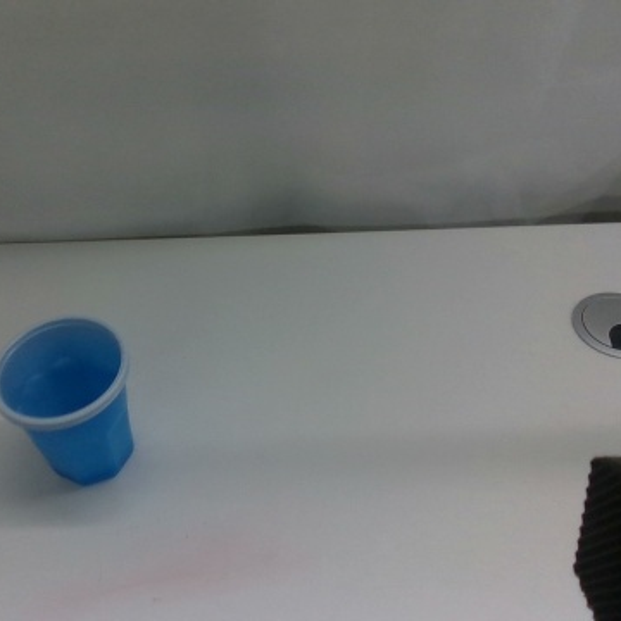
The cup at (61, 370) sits 44 cm from the camera.
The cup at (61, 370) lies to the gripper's left.
